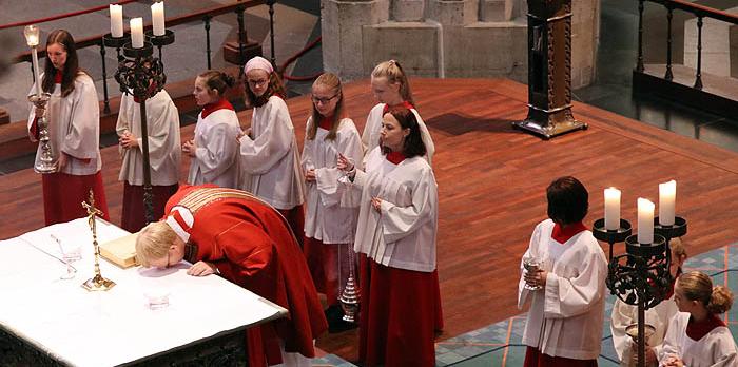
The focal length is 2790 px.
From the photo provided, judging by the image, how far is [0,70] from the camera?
7072mm

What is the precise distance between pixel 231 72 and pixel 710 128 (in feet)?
16.4

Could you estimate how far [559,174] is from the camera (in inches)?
835

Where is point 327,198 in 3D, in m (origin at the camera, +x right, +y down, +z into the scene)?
(-0.25, 0.09, 16.57)

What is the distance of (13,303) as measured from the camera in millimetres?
13383

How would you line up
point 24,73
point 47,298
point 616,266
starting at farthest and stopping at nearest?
point 24,73 → point 47,298 → point 616,266

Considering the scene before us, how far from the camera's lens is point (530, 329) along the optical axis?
13893mm

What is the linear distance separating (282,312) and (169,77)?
13.9 m

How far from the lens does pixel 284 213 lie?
17518 mm

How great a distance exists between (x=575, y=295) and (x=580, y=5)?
12.3 meters

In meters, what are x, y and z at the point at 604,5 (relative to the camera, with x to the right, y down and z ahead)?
(2.50, -1.88, 29.59)

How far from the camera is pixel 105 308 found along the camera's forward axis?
1315 cm

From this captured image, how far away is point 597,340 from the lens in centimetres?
1361

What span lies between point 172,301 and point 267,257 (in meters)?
0.67

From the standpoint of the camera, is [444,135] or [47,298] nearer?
[47,298]

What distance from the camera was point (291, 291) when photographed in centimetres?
1407

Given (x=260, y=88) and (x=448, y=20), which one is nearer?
(x=260, y=88)

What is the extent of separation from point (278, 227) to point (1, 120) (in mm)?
10391

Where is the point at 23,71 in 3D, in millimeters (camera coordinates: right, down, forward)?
(-3371, -1096, 27269)

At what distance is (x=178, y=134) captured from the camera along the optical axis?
18317 mm

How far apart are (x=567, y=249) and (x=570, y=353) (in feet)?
1.92

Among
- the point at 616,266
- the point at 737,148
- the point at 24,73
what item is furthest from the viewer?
the point at 24,73

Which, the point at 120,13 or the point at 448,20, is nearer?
the point at 120,13
